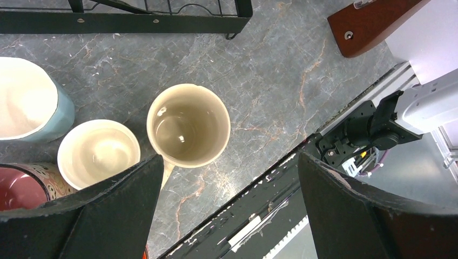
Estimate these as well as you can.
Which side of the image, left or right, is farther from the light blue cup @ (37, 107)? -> Right
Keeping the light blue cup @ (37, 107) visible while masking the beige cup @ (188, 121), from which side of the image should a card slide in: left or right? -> Right
